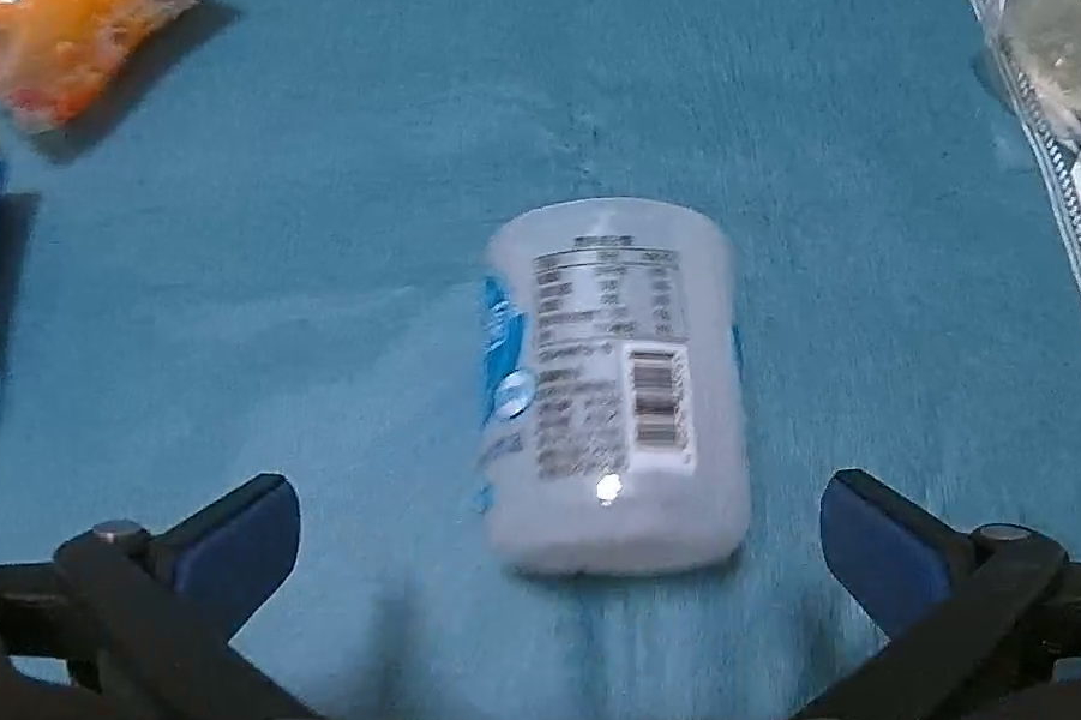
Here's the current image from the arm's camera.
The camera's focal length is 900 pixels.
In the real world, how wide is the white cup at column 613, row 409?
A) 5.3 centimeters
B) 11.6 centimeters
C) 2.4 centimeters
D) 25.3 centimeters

A)

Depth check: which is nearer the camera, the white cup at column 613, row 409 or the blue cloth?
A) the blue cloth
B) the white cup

B)

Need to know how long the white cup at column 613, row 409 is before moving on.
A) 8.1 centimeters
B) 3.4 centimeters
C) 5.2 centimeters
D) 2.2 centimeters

A)

